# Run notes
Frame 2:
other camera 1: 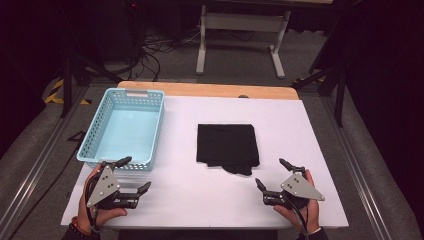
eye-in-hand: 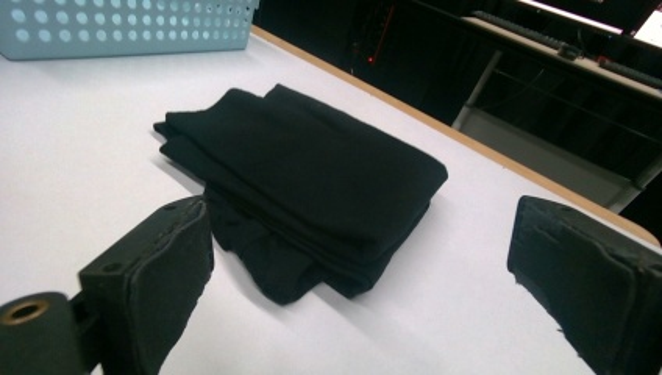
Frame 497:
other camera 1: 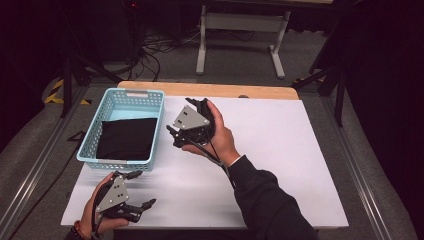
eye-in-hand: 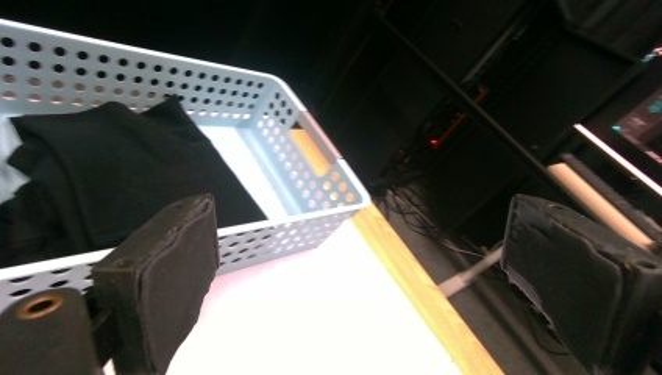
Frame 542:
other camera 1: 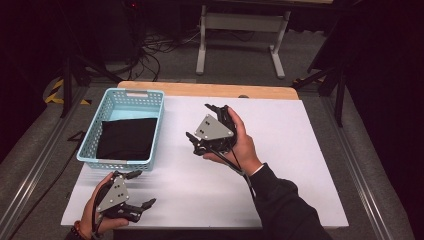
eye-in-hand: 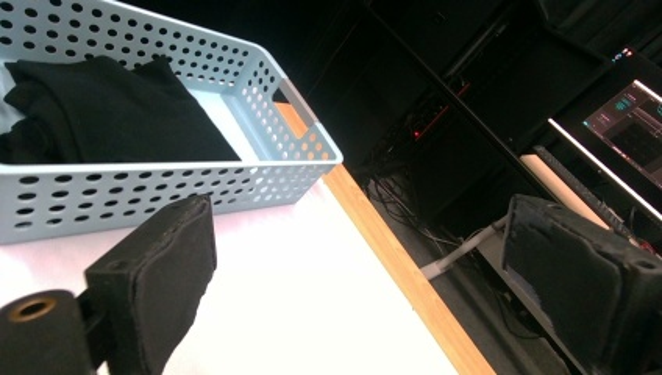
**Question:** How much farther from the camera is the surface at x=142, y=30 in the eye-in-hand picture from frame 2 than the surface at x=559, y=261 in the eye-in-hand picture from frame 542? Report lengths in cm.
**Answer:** 27.7

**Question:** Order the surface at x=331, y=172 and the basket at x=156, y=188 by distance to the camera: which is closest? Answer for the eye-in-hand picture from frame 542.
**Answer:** basket at x=156, y=188

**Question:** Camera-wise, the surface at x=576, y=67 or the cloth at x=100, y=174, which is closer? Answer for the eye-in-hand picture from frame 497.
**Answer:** cloth at x=100, y=174

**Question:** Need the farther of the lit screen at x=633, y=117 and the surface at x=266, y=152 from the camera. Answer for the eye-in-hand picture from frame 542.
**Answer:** lit screen at x=633, y=117

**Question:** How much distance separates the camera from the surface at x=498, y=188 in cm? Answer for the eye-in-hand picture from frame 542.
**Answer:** 162.2

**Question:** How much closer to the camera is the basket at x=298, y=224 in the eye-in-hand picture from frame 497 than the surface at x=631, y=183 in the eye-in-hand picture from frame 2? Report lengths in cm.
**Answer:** 112.7

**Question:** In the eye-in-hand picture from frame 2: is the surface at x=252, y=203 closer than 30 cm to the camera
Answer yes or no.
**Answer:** yes

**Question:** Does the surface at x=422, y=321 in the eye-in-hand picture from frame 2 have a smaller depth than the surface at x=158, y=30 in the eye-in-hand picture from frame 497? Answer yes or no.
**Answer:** yes

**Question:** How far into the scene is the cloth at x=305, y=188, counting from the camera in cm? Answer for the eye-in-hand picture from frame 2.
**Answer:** 22.3

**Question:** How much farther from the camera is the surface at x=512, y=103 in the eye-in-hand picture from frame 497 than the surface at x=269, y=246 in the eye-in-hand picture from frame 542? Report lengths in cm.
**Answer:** 131.7

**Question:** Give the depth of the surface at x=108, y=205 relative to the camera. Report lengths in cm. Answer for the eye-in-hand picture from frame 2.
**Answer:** 19.9

